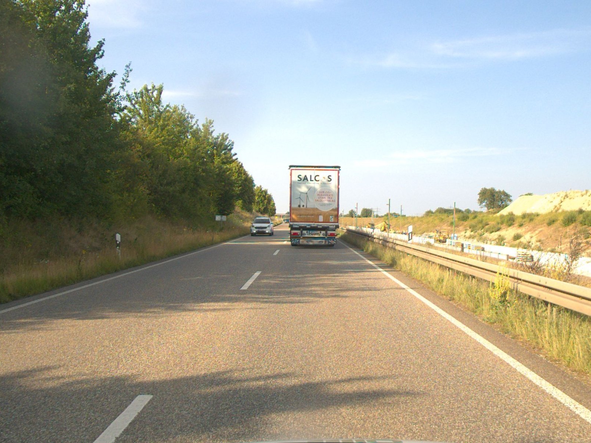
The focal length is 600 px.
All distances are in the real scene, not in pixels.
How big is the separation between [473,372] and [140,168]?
32.5 m

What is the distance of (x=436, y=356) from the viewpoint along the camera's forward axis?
6.83m

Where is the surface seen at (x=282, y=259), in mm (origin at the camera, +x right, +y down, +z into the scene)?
(-479, 1381, 22585)

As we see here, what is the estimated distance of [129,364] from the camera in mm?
6427

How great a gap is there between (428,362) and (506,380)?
0.91m

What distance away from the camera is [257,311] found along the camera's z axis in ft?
32.9

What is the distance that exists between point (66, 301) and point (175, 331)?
13.8ft

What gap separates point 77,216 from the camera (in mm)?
26432

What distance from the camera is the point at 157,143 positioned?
41720 millimetres

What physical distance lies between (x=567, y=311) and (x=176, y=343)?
5049 millimetres

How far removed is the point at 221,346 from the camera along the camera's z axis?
723cm

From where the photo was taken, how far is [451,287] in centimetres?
1162

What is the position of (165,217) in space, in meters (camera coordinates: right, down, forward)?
(-8.99, -0.22, 41.82)

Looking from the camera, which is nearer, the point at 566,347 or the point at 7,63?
the point at 566,347

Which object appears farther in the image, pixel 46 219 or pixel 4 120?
pixel 46 219

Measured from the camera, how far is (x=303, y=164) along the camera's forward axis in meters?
29.4

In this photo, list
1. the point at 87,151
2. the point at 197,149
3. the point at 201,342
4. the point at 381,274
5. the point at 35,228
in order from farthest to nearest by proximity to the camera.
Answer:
the point at 197,149, the point at 87,151, the point at 35,228, the point at 381,274, the point at 201,342

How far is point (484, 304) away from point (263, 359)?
4709 mm

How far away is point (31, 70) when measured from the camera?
18272mm

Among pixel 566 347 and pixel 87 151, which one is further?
pixel 87 151

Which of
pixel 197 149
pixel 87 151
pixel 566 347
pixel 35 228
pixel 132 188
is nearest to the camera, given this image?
pixel 566 347

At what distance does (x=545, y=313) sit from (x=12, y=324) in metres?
7.58

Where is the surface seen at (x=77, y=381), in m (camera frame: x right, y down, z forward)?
(-2.08, 1.46, 5.80)
